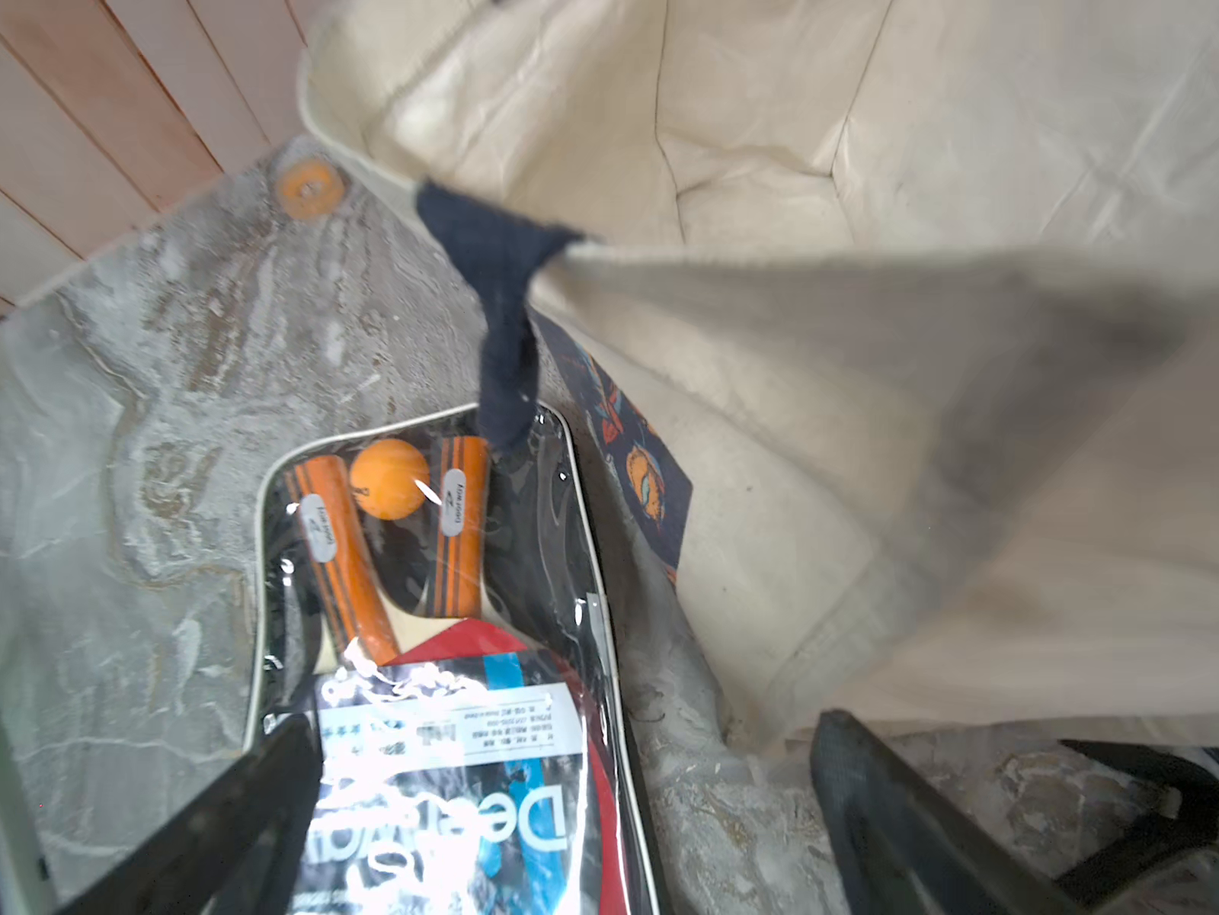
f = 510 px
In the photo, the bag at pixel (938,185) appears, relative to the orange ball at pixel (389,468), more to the right.
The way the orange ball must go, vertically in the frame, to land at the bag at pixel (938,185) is up.
